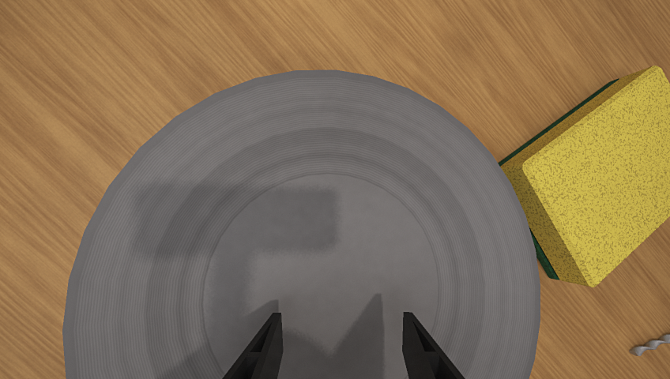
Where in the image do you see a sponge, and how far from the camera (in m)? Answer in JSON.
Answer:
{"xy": [597, 178], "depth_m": 0.166}

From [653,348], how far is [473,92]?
17.6 centimetres

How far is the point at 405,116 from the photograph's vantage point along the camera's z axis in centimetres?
15.0

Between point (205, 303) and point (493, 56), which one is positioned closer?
point (205, 303)

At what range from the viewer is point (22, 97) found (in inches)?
5.22

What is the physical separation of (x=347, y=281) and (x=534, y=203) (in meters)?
0.096

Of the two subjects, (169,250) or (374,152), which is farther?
(374,152)

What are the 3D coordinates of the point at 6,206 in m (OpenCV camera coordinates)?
(-0.122, 0.006, 0.129)

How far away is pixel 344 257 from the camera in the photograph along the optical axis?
0.509ft

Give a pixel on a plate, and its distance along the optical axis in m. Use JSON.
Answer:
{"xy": [305, 240], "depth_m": 0.151}

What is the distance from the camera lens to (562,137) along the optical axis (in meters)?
0.164

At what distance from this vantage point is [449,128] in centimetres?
15.2

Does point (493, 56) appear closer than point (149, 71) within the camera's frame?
No

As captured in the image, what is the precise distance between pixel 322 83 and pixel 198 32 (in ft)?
0.200

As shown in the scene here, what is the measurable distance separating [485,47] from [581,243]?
0.361 feet

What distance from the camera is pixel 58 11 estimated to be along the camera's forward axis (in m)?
0.138

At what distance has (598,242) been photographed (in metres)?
0.164

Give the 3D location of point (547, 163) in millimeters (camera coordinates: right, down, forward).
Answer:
(98, -12, 160)

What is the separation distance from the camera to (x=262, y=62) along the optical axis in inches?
6.15
